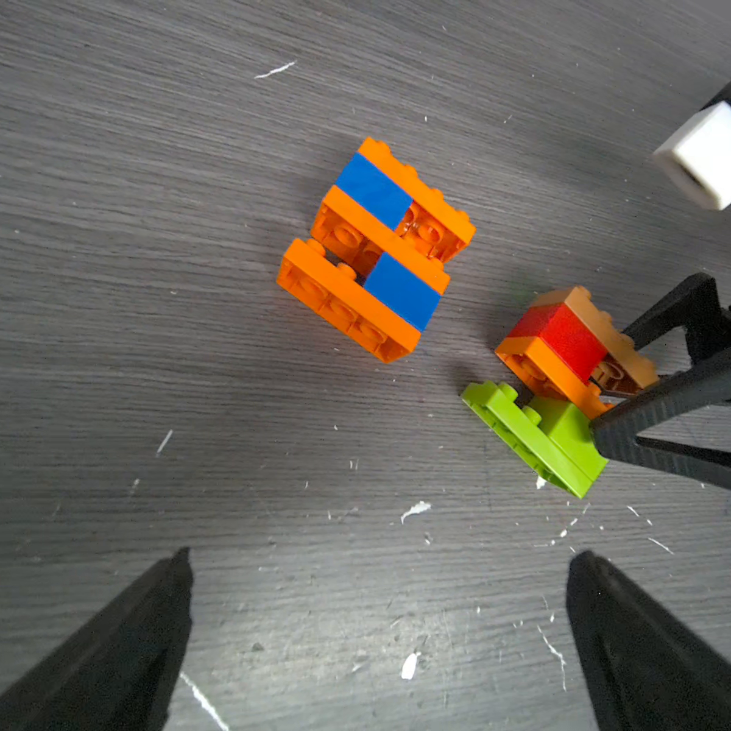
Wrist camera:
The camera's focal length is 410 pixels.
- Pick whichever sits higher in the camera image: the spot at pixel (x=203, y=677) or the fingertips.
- The fingertips are higher in the camera image.
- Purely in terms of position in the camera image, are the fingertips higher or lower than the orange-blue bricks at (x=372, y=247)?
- In the camera image, the fingertips appear lower than the orange-blue bricks at (x=372, y=247).
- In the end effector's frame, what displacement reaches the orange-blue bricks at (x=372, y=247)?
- Roughly 0.1in to the right, 1.9in up and 4.5in forward.
